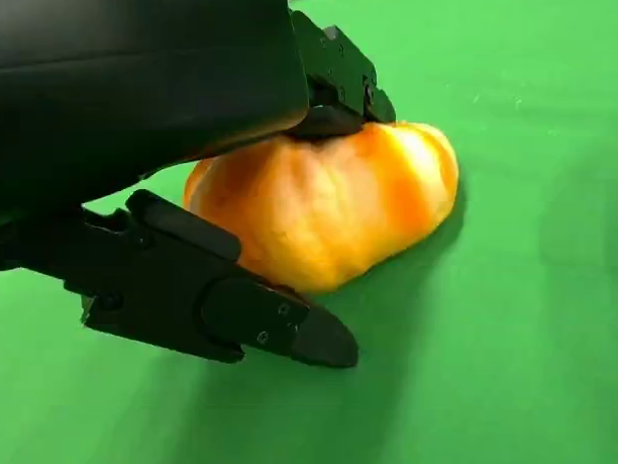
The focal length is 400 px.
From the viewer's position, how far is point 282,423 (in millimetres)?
125

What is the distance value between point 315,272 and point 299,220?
18mm

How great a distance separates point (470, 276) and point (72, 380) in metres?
0.17

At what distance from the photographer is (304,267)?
0.13 metres

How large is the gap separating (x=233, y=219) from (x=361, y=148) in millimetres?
47

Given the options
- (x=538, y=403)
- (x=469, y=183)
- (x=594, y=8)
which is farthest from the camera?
(x=594, y=8)

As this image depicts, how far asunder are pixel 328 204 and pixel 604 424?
0.09 m

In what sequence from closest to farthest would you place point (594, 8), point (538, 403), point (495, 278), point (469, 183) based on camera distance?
point (538, 403), point (495, 278), point (469, 183), point (594, 8)

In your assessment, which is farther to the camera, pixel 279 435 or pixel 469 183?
pixel 469 183

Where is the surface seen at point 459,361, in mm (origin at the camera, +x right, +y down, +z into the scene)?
(45, 39, 117)

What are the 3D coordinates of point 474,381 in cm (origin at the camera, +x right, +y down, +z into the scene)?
(4.7, 4.3, 11.2)

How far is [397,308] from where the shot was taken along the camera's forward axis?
0.14 m

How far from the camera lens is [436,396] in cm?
11.3

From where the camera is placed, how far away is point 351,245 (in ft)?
0.42

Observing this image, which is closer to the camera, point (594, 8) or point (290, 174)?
point (290, 174)

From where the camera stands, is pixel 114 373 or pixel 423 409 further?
pixel 114 373

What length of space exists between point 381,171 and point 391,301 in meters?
0.05

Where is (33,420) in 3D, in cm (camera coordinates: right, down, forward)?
(-11.2, 7.7, 16.3)

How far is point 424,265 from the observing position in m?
0.14

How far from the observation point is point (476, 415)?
0.11 meters

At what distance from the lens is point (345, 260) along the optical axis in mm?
130

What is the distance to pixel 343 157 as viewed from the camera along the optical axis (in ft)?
0.42

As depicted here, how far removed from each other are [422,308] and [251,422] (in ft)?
0.22
